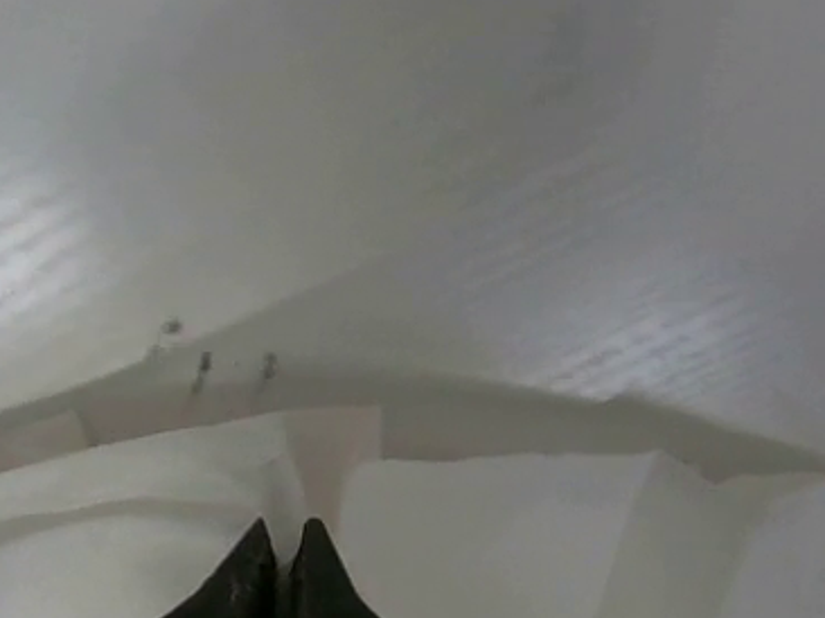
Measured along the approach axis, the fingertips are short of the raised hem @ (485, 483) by 1.6 in.
